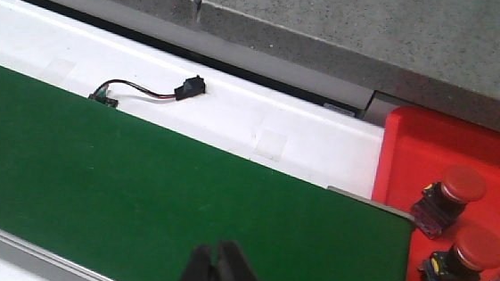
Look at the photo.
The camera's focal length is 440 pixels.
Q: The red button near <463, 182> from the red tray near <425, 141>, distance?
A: 13.0 cm
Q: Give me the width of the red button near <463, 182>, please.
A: 3.7 cm
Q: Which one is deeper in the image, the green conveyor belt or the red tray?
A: The red tray
